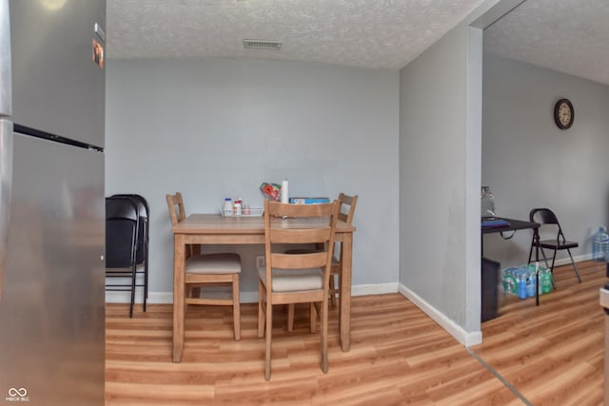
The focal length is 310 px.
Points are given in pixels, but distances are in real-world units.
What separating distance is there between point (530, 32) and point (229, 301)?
3.23 m

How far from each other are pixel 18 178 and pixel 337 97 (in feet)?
8.79

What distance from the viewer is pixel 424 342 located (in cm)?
214

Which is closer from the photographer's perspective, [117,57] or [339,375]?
[339,375]

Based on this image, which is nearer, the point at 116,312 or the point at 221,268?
the point at 221,268

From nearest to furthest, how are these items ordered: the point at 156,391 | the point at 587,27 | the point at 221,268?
1. the point at 156,391
2. the point at 221,268
3. the point at 587,27

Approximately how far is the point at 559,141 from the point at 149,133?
4.32 m

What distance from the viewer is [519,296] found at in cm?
290

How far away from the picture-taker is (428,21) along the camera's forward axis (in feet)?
7.06

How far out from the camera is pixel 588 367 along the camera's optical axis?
181cm

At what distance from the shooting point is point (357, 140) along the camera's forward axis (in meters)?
3.00

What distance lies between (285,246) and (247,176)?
2.44ft

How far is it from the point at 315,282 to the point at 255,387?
25.1 inches

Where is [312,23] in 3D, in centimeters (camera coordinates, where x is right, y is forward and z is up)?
(6, 219, 127)

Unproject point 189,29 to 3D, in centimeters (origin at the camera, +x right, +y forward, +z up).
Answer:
(-84, 229, 128)

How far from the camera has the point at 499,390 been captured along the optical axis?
1.64 metres

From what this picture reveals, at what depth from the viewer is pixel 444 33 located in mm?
2303

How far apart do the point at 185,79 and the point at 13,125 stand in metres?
2.44

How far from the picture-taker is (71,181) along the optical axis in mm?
775

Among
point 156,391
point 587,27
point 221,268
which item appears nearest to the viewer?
point 156,391

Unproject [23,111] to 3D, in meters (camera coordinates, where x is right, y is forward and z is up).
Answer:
(-0.55, 0.61, 0.18)

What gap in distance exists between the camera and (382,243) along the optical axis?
121 inches

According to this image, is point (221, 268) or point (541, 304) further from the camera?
point (541, 304)
